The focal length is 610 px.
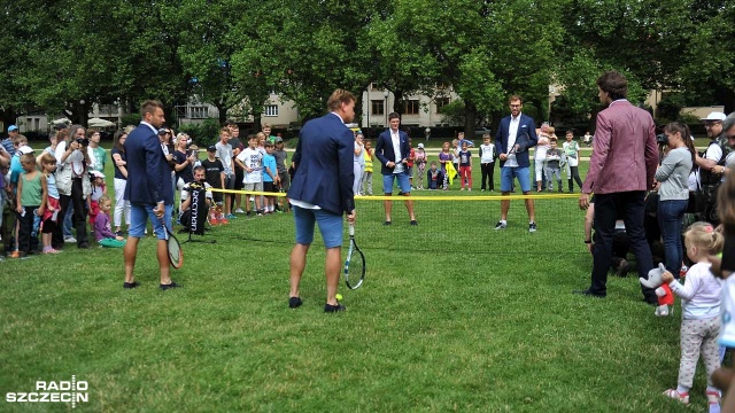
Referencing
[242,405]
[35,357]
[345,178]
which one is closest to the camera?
[242,405]

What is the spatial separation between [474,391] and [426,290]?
268 cm

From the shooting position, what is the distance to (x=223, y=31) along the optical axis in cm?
4753

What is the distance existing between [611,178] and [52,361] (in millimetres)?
5465

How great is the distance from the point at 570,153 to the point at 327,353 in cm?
1529

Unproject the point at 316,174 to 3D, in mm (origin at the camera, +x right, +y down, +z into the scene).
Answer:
(-502, -310, 6031)

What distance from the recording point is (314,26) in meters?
45.8

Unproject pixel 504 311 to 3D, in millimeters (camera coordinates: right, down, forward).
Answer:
(1387, 1062, 6207)

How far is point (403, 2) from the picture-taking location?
41.2 meters

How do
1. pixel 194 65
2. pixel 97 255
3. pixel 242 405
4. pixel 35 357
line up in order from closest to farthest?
pixel 242 405, pixel 35 357, pixel 97 255, pixel 194 65

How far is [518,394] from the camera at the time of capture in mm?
4316

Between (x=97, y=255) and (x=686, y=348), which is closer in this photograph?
(x=686, y=348)

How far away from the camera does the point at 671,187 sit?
270 inches

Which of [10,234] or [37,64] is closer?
[10,234]

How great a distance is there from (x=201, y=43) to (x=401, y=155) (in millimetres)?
38894

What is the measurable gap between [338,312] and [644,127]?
3740 mm

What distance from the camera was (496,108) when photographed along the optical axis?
41031 millimetres

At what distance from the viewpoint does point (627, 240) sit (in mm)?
7629

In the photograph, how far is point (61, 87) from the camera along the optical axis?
152ft

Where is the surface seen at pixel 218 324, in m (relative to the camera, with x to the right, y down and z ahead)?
(-1.41, 1.12, 5.83)

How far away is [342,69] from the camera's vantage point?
146 feet

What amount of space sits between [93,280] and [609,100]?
642cm

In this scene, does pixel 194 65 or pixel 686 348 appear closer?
pixel 686 348
